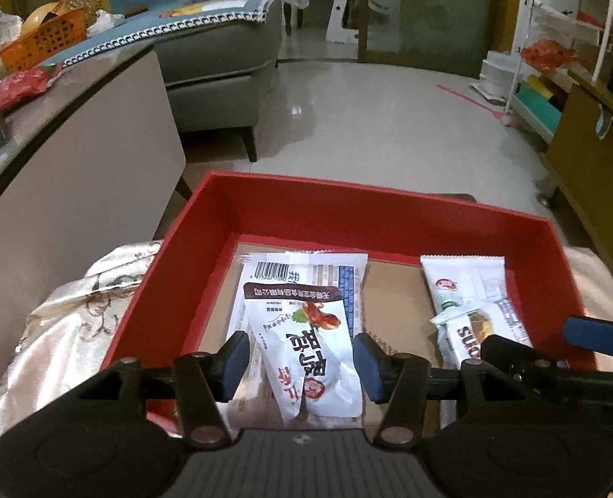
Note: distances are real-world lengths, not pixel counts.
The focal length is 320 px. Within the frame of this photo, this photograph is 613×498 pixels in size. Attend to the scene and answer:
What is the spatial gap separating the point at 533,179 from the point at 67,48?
4.613 ft

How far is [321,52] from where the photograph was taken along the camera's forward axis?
1550 mm

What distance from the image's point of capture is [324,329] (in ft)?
0.621

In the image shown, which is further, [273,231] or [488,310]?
[273,231]

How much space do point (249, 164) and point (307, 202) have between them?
0.628 meters

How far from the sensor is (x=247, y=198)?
0.248m

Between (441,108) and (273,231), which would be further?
(441,108)

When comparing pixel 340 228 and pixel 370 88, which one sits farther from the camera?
pixel 370 88

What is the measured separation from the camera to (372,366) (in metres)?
0.110

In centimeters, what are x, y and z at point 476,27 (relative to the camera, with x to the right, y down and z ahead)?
(86.6, -114.3, 118.0)

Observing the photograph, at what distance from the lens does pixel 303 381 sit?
0.526 ft

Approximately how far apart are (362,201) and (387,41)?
5.239 ft

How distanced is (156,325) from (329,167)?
0.698 meters

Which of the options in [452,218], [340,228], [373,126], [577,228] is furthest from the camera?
[373,126]

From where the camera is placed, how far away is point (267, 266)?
0.775 ft

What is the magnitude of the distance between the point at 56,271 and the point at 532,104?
1256mm

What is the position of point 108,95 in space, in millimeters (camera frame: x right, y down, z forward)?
(-265, -212, 340)

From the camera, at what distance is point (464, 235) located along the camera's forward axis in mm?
235

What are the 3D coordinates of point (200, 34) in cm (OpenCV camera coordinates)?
(-20.7, -43.0, 51.4)

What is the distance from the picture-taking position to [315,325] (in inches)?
7.50

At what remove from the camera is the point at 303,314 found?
0.196 m

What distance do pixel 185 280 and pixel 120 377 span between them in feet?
0.458

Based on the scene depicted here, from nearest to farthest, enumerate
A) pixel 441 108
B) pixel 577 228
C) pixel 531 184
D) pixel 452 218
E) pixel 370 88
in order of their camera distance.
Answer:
1. pixel 452 218
2. pixel 577 228
3. pixel 531 184
4. pixel 441 108
5. pixel 370 88
